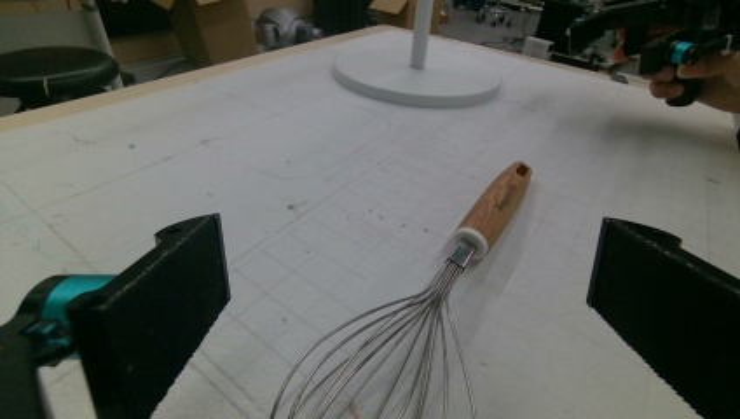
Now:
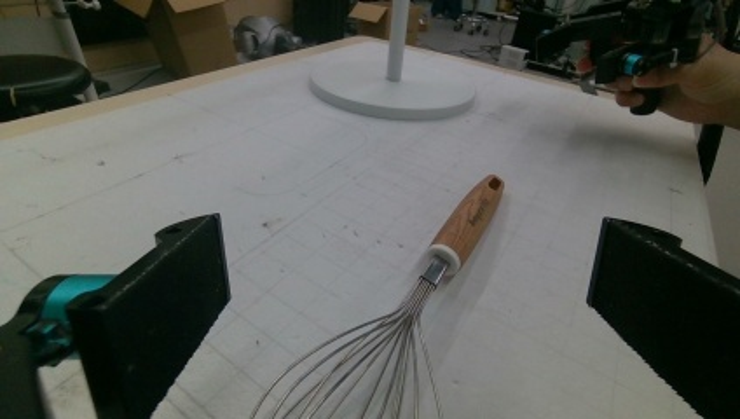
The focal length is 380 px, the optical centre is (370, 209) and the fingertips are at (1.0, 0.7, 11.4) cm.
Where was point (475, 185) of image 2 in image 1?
[502, 172]
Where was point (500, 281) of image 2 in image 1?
[527, 268]
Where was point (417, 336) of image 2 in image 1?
[446, 316]
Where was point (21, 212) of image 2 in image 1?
[58, 190]
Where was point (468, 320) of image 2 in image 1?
[496, 304]
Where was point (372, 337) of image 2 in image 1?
[399, 317]
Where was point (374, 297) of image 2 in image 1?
[400, 279]
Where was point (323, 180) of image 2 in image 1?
[348, 165]
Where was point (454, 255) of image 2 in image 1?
[481, 239]
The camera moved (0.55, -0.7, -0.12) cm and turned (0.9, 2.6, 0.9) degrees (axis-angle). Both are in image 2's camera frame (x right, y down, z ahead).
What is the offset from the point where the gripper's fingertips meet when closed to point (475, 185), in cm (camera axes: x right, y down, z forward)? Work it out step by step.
In image 1: (502, 172)
Lens distortion: small
Without the rotation = (502, 172) rotated by (-0.9, -2.6, -0.9) degrees = (482, 177)
Disparity in y = 177 - 185 = -8 px, too small to triangulate
Depth by eye ≈ 28.2 cm
Right of the camera = (x - centre x) × depth / focal length = (475 - 370) × 28.2 / 380 = 7.8 cm
Down from the camera = (y - centre y) × depth / focal length = (185 - 209) × 28.2 / 380 = -1.8 cm
From the fingertips = (right, down, depth) - fingertips = (7.8, -1.8, 28.2) - (1.0, 0.7, 11.4) = (6.8, -2.5, 16.8) cm
Between the fingers? no
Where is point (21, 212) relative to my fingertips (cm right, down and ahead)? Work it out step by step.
In image 1: (58, 190)
Lens distortion: small
Without the rotation = (58, 190) rotated by (-0.9, -2.6, -0.9) degrees = (28, 201)
Disparity in y = 201 - 212 = -11 px
Pixels from centre = 201 - 209 = -8 px
Depth = (focal length × move down - pixels from centre × move ahead) / disparity = (380 × (-0.7) - (-8) × (-0.12)) / (-11) = (-266 - 0.96) / (-11) = -266.96 / (-11) = 24.3 cm
Right of the camera ≈ -22.5 cm
Down from the camera ≈ 0.2 cm
From the fingertips = (right, down, depth) - fingertips = (-22.5, 0.2, 24.3) - (1.0, 0.7, 11.4) = (-23.5, -0.5, 12.9) cm
Between the fingers? no
